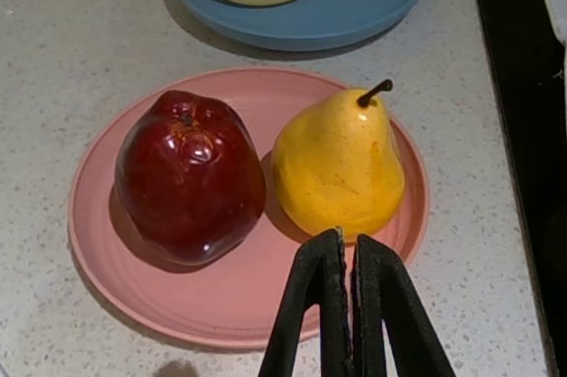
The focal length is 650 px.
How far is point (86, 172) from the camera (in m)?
0.378
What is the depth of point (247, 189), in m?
0.322
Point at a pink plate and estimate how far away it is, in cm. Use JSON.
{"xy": [236, 305], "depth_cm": 35.1}
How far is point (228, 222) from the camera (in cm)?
32.4
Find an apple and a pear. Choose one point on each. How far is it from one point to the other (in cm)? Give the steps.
Apple: at (188, 177), depth ~ 30.1 cm
Pear: at (341, 162), depth ~ 31.8 cm
Gap in the image plane ~ 7.4 cm
Depth gap = 31.8 - 30.1 = 1.7 cm
Straight-line distance = sqrt(gap in the image plane**2 + depth gap**2) = sqrt(7.4**2 + 1.7**2) = 7.6 cm
